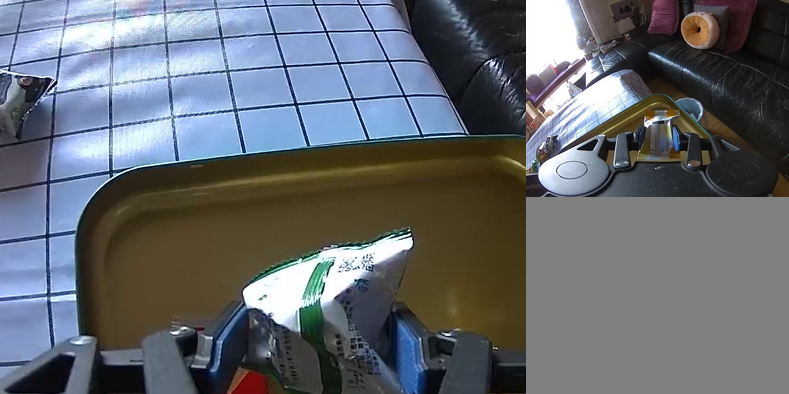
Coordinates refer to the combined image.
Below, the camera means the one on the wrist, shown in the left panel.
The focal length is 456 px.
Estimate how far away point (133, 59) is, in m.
0.280
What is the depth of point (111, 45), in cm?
28.1
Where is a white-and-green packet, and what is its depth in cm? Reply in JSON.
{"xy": [335, 307], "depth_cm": 11.6}
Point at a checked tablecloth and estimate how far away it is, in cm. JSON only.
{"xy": [166, 59], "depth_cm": 28.5}
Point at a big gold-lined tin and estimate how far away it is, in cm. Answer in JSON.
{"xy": [202, 241], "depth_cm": 22.8}
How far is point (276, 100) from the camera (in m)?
0.287
